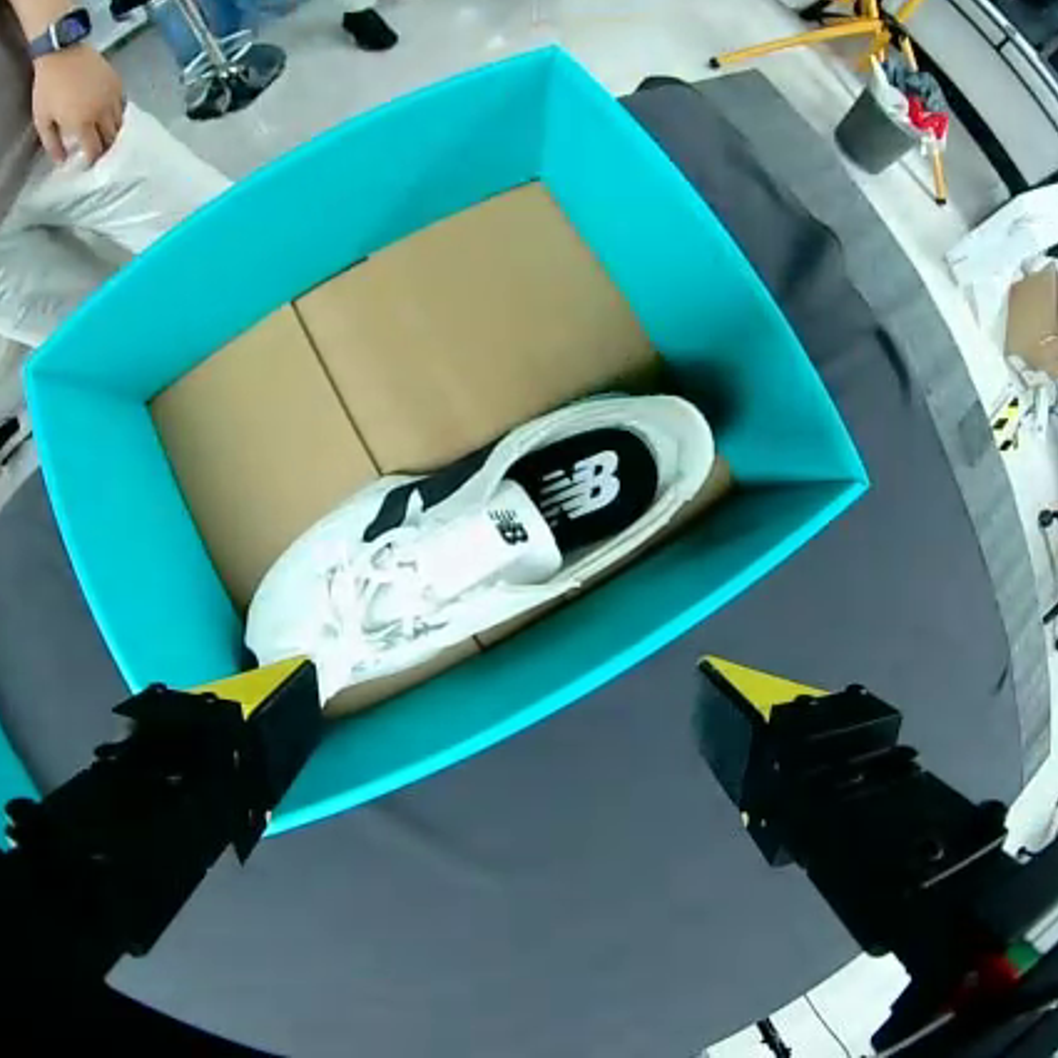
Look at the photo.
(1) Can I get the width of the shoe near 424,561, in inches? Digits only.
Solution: 3.4
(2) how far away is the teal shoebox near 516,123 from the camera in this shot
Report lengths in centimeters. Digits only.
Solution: 28.1
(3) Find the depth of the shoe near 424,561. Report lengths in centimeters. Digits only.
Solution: 25.4
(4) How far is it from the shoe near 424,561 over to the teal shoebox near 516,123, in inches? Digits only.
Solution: 10.8
